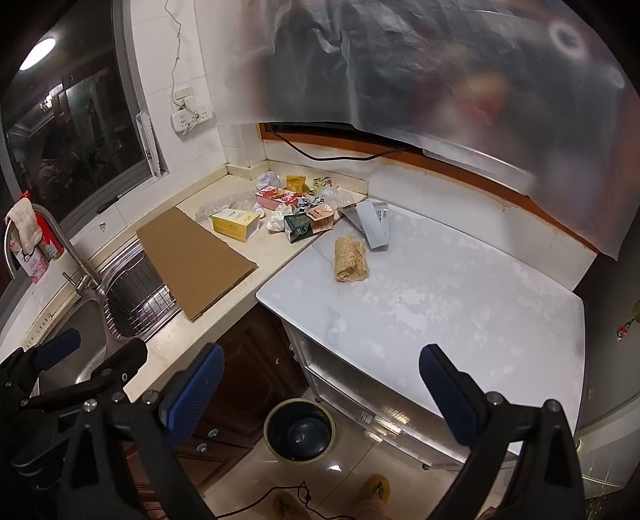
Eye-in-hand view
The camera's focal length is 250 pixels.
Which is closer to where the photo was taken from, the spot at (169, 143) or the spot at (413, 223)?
The spot at (413, 223).
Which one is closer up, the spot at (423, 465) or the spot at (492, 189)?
The spot at (492, 189).
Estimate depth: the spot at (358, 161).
Around 553 mm.
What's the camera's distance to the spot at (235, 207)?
Around 599 mm.
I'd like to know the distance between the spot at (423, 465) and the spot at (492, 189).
Around 915 mm.
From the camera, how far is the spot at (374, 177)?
Around 556 mm.
